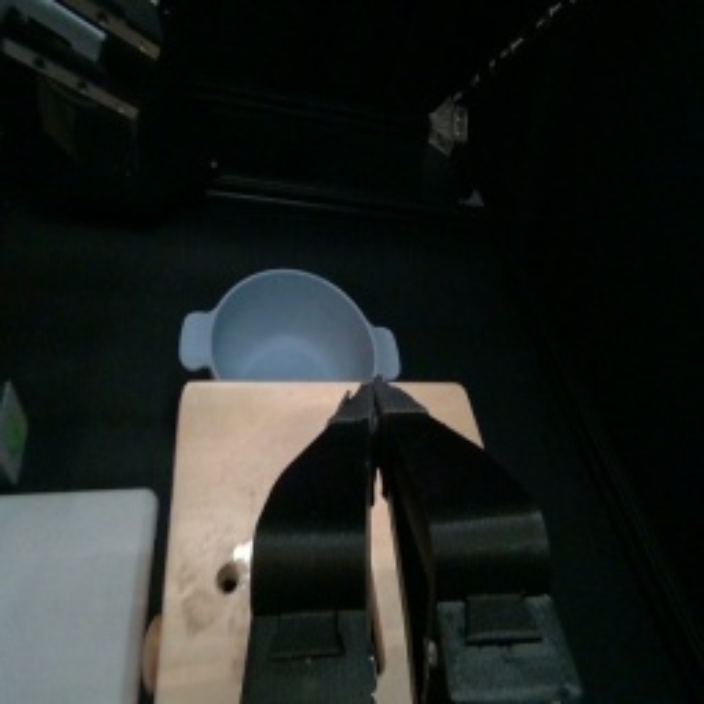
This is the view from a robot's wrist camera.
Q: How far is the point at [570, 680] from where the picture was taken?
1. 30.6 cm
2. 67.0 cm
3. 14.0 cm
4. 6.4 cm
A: 4. 6.4 cm
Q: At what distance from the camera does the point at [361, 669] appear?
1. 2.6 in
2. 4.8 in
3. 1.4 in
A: 1. 2.6 in
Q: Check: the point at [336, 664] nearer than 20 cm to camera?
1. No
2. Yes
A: 2. Yes
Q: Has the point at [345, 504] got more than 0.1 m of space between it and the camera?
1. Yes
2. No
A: 2. No
